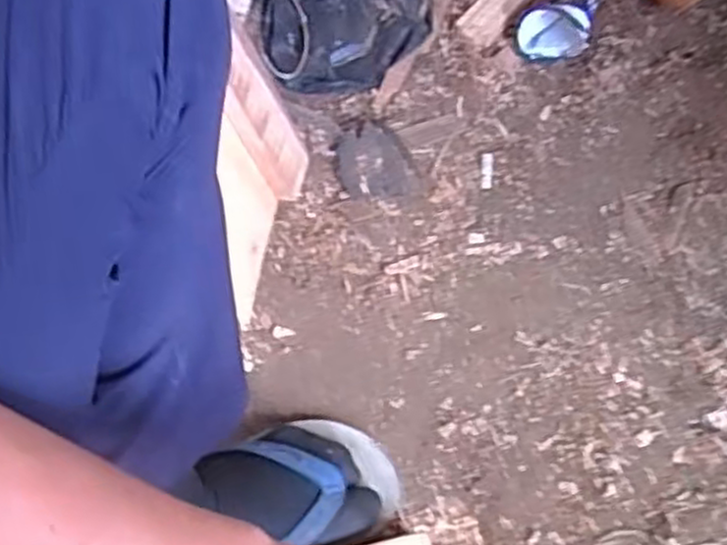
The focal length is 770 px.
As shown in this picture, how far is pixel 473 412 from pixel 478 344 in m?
0.06

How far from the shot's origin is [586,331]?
0.66 m

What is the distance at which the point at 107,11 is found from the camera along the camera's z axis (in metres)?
0.30

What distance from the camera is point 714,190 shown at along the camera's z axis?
27.60 inches

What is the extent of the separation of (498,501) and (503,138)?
0.33 meters

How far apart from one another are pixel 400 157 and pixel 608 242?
20.2 centimetres

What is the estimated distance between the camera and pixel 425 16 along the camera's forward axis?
0.73 meters

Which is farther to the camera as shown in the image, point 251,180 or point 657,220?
point 657,220

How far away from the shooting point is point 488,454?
624mm

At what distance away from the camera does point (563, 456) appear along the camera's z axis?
2.057 ft

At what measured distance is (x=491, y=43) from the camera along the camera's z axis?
2.421 feet

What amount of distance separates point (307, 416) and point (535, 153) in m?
0.32

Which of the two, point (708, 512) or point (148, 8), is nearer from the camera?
point (148, 8)

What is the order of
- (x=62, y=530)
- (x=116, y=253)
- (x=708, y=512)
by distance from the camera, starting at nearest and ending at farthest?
(x=62, y=530), (x=116, y=253), (x=708, y=512)

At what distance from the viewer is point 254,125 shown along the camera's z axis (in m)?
0.60

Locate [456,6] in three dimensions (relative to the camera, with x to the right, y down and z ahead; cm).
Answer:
(9.1, -26.2, 75.3)

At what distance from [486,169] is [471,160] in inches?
0.67

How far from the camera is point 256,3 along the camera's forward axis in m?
0.74

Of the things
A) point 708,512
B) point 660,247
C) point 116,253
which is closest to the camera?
point 116,253

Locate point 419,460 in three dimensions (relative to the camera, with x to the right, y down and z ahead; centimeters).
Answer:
(4.5, 15.3, 62.5)

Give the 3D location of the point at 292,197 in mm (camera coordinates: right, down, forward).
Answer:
(-64, -67, 687)

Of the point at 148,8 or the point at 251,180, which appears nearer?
the point at 148,8

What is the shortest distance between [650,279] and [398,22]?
13.05 inches
